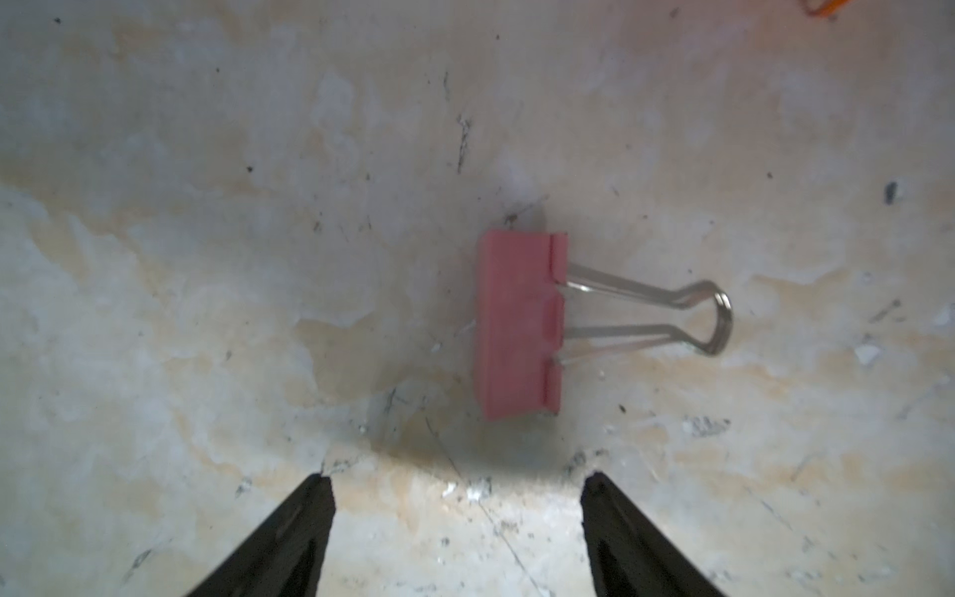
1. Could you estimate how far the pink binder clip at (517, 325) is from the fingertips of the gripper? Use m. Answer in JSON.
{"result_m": 0.046}
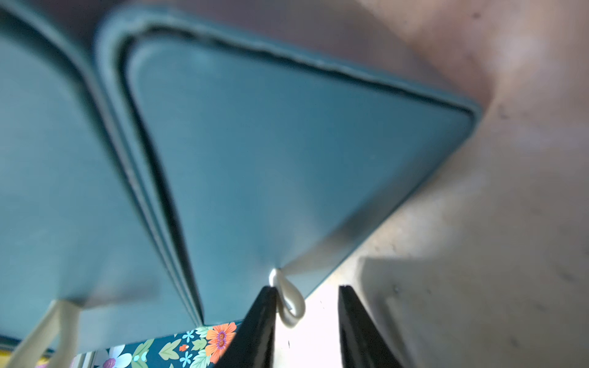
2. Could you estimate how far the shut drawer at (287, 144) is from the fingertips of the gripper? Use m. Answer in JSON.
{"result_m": 0.075}
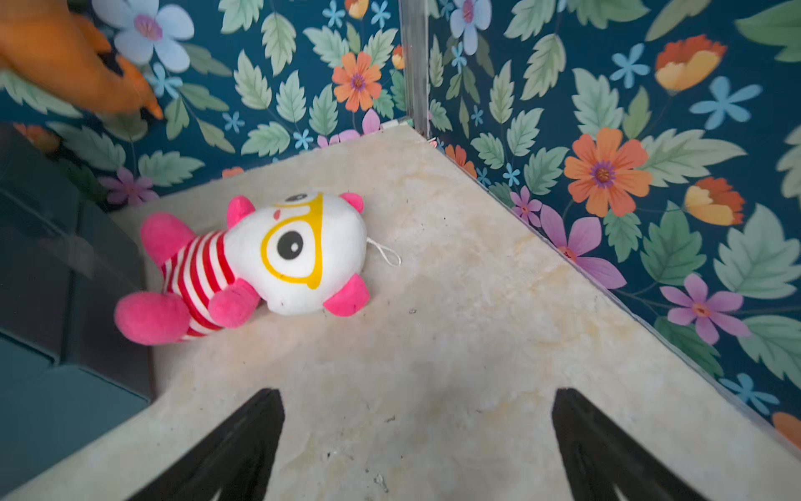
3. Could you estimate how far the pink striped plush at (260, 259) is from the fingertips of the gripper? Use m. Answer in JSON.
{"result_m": 0.184}
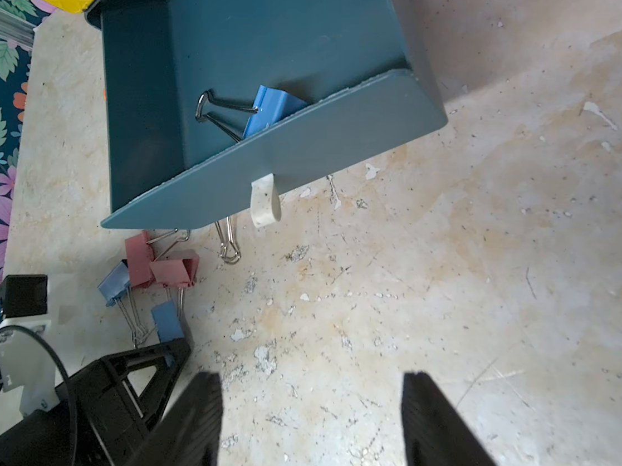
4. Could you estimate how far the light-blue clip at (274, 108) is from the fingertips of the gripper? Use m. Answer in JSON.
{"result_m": 0.135}
